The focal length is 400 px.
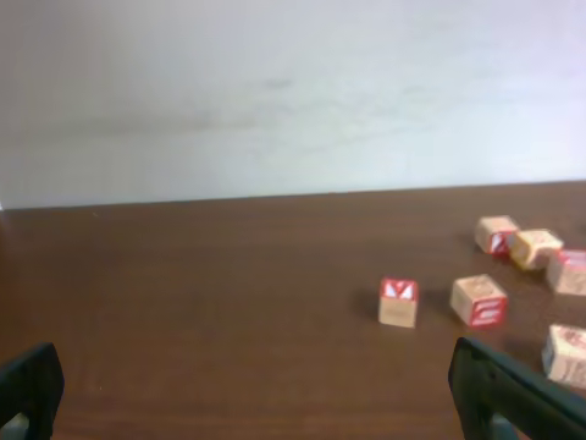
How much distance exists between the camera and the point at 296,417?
11.24 inches

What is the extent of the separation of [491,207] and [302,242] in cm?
26.6

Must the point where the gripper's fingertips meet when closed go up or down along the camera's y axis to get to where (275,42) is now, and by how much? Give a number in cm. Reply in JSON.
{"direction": "up", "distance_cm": 27.4}

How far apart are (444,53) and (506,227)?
0.249 meters

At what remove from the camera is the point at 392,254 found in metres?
0.469

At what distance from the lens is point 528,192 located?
23.39 inches

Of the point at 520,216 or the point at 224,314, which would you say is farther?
the point at 520,216

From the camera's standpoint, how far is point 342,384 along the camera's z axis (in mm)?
311

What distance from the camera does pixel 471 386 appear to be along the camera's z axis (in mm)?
88

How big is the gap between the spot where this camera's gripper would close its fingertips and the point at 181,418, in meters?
0.234

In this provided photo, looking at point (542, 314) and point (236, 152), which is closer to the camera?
point (542, 314)

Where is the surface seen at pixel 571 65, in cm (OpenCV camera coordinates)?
(36.3, -20.2, 54.9)

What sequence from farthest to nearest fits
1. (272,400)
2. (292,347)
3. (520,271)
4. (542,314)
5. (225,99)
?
(225,99) → (520,271) → (542,314) → (292,347) → (272,400)

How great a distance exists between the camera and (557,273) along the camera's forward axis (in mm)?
394

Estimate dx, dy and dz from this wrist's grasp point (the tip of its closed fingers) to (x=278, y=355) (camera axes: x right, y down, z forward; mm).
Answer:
(-3, 82, 244)

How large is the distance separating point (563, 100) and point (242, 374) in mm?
559

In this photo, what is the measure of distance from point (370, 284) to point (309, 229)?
138 mm

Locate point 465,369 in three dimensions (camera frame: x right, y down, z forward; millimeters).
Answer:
(38, 33, 91)

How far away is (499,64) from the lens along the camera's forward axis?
548 mm

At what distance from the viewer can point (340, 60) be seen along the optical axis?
0.546 metres

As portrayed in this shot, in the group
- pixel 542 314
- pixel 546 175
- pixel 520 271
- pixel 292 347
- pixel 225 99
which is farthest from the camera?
pixel 546 175

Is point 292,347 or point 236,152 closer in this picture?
point 292,347

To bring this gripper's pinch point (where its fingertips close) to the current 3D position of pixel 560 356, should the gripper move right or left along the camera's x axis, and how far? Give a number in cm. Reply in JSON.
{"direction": "right", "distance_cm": 19.7}

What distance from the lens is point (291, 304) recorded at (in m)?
0.396

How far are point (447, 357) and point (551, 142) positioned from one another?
423 millimetres

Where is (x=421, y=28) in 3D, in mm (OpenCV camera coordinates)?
(166, -248, 528)

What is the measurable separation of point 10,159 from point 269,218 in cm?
44.4
